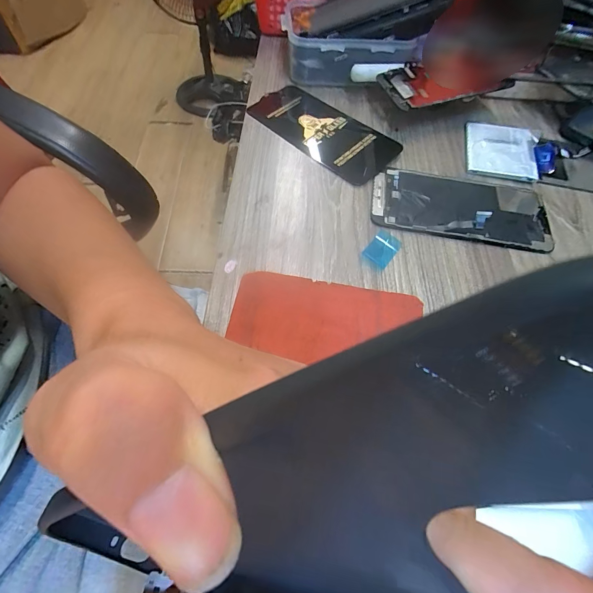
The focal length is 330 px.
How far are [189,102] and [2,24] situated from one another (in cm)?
92.4

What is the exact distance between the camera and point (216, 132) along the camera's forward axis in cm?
98.5

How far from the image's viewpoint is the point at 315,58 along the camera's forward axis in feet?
1.147

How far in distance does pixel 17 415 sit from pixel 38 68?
6.422 feet

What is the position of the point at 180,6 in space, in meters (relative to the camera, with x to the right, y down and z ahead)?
(-0.398, -0.998, 1.152)

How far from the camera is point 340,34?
0.331 m

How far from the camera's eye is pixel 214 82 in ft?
4.794

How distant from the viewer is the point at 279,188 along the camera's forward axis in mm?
306

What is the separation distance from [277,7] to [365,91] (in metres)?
0.152

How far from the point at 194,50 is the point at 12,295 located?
6.786ft

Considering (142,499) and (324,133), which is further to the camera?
(324,133)

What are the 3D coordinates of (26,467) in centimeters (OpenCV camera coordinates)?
(-24.5, 15.6, 30.4)

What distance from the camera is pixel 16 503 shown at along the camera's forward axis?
11.47 inches

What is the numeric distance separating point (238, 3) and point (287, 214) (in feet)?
5.944

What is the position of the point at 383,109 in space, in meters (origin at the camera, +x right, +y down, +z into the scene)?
(0.093, -0.201, 0.360)

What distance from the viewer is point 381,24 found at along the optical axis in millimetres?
326

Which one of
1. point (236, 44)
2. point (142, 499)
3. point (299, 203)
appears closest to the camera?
point (142, 499)

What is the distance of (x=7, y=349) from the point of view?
286mm

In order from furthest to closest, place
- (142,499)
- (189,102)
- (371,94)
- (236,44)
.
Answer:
(236,44) → (189,102) → (371,94) → (142,499)

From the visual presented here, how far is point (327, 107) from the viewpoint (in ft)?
1.188

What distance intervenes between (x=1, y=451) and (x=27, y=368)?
68mm

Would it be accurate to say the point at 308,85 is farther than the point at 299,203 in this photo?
Yes

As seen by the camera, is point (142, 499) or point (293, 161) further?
point (293, 161)
